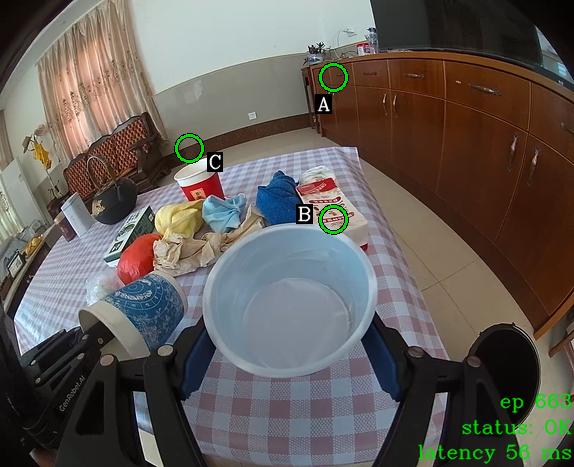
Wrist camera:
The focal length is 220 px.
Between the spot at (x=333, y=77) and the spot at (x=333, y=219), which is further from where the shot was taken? the spot at (x=333, y=77)
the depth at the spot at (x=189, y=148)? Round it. 229 centimeters
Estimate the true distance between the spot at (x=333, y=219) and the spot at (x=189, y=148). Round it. 269 centimeters
